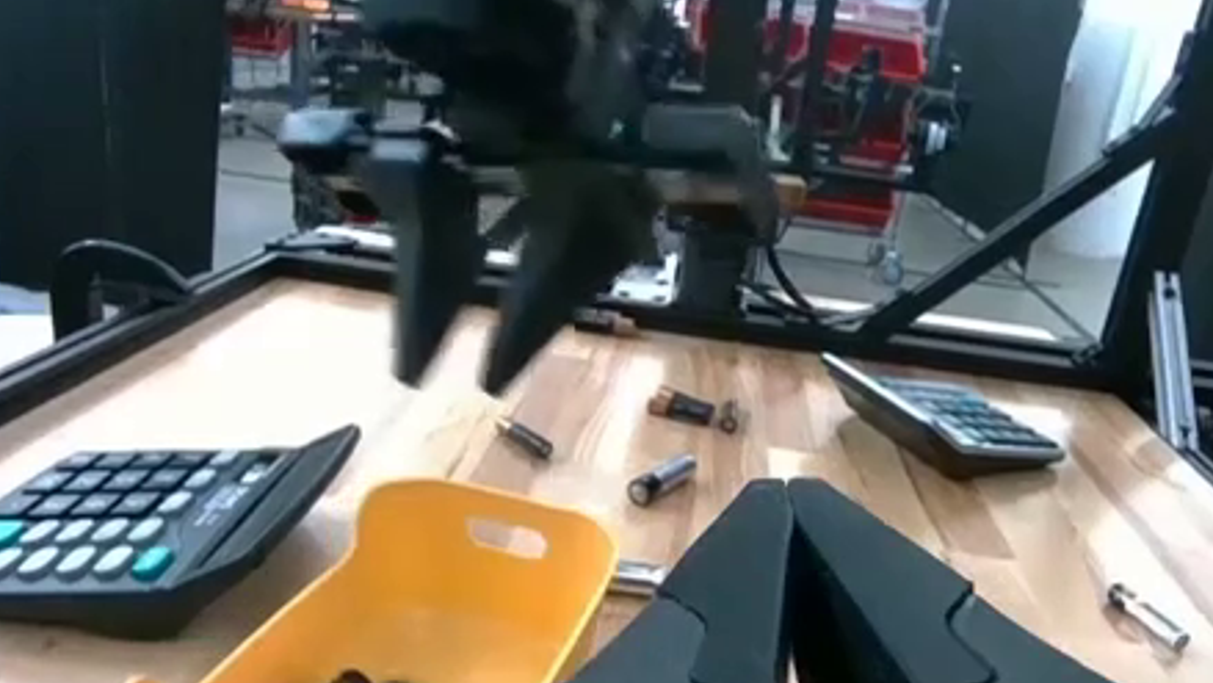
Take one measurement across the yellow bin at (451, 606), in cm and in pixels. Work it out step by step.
Physical size ≈ 7.5 cm
Edge pixels: (401, 677), (403, 481)
Size in the image = √((403 − 401)² + (677 − 481)²) = 196 px
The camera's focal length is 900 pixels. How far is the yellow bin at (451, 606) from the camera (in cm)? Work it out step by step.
Depth = focal length × physical size ÷ size in the image = 900 × 7.5 ÷ 196 = 34.4 cm
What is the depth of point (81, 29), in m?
2.587
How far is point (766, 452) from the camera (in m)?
0.572
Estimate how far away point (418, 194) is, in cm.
31.0
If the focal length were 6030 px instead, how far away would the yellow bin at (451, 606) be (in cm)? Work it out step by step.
Depth = focal length × physical size ÷ size in the image = 6030 × 7.5 ÷ 196 = 230.7 cm
